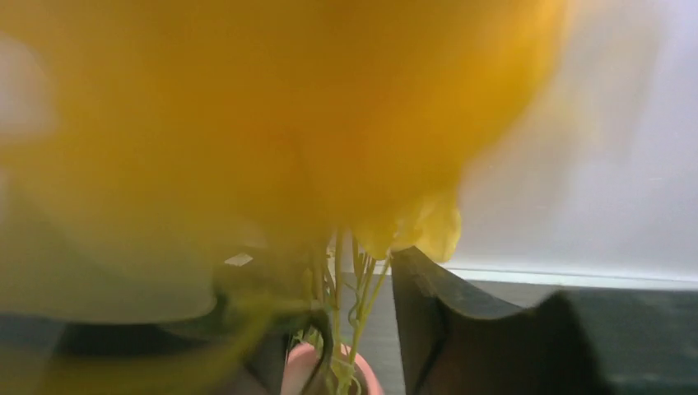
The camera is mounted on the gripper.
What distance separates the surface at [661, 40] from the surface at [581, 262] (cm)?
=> ~36.1 centimetres.
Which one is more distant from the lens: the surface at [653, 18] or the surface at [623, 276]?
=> The surface at [623, 276].
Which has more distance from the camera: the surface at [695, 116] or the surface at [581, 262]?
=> The surface at [581, 262].
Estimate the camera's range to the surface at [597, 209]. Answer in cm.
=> ~47.7 centimetres.
